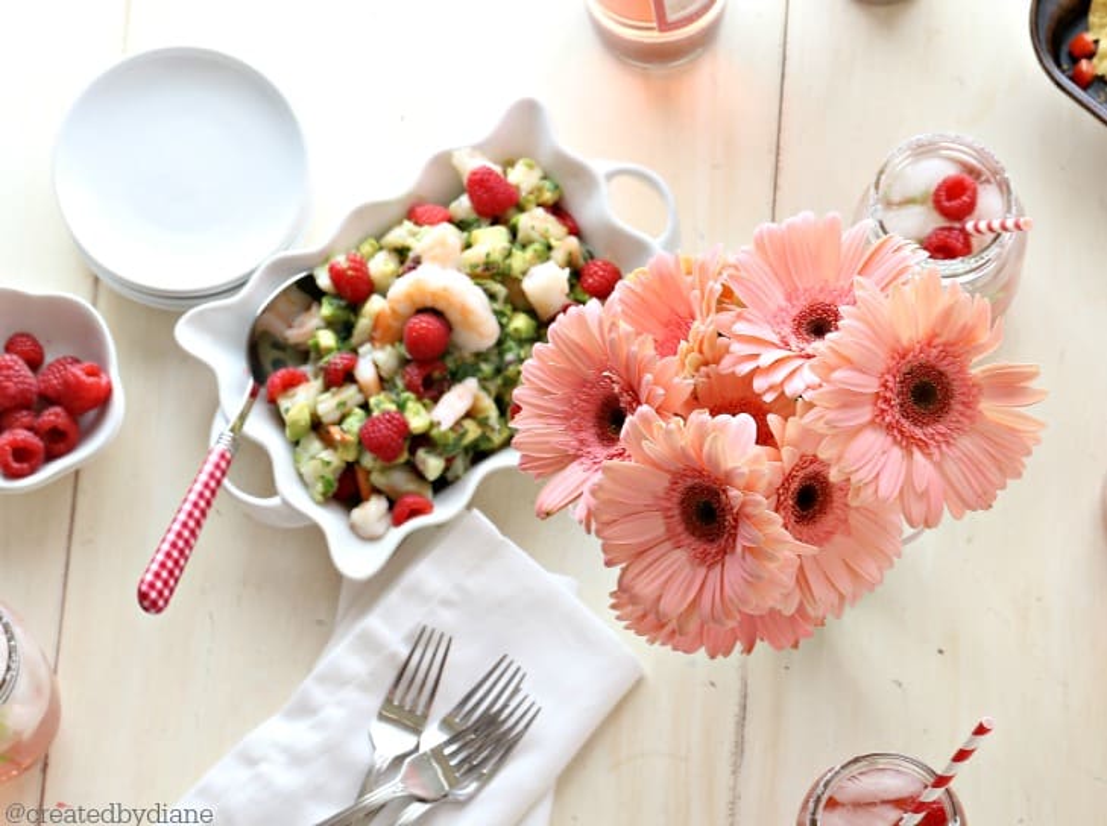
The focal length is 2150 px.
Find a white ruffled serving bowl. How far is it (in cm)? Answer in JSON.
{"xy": [372, 217], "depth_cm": 115.2}
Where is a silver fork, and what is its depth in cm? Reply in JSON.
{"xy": [442, 764], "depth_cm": 109.2}
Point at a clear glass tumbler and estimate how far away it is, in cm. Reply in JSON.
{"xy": [920, 216], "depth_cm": 106.3}
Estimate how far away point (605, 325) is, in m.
0.862
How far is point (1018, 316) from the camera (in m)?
1.161
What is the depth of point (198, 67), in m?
1.199
